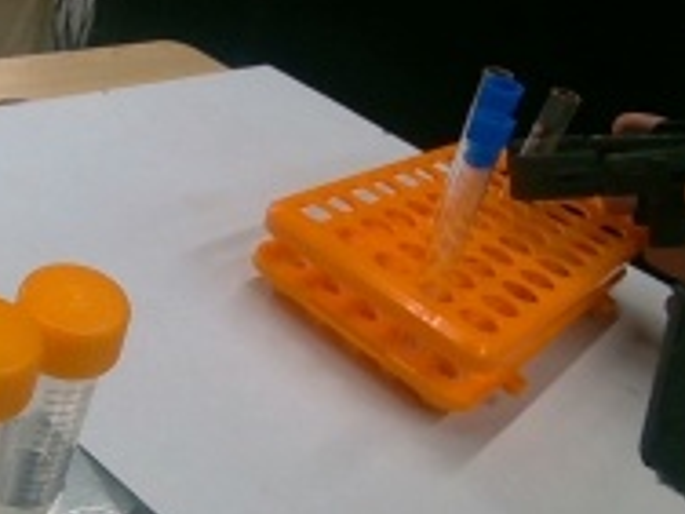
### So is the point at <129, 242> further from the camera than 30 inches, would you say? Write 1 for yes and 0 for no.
0

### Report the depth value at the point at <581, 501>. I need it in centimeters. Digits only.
35.7

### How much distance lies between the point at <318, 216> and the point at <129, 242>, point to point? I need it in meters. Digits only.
0.100

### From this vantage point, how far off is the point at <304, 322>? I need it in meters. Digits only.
0.390

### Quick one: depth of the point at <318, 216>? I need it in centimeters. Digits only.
42.1

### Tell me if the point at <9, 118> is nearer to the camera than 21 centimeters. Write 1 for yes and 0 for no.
0

